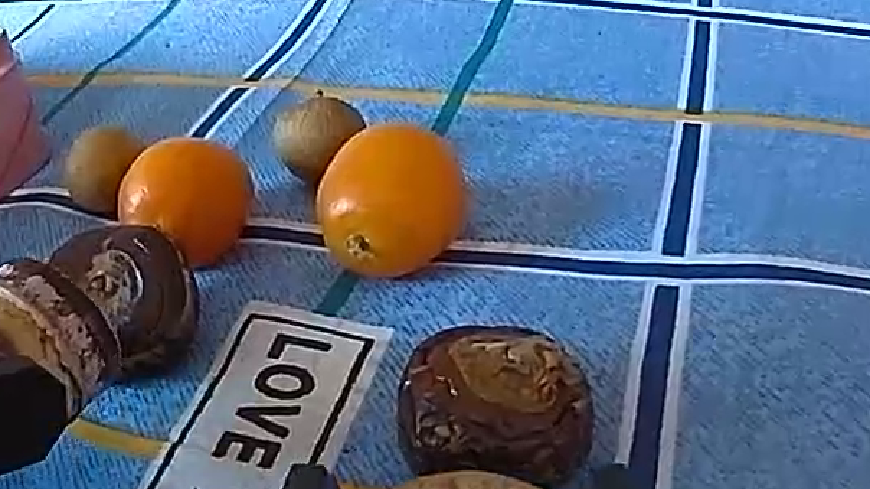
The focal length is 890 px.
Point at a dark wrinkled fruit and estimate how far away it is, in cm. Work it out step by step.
Location: (483, 397)
Edges: (400, 394), (592, 411)
Size in the image = sqrt((592 - 400)^2 + (411 - 394)^2) = 193 px
Actual size ≈ 3.5 cm
Depth = focal length * actual size / size in the image = 890 * 3.5 / 193 = 16.1 cm
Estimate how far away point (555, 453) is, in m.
0.15
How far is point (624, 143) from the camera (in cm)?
25.7
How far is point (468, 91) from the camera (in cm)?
29.0
